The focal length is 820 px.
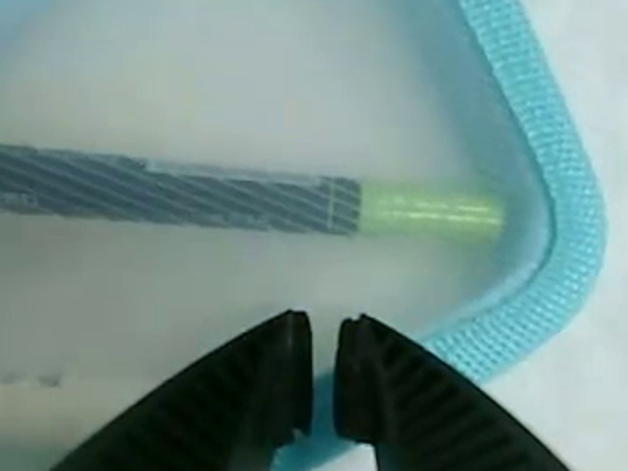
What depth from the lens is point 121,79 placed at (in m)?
0.17

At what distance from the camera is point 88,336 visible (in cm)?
15.4

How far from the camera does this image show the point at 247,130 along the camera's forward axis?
0.532 ft

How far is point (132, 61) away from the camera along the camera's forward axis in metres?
0.17

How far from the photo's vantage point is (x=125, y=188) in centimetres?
15.9

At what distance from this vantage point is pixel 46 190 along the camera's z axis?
6.26 inches

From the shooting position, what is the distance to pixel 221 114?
0.536 feet
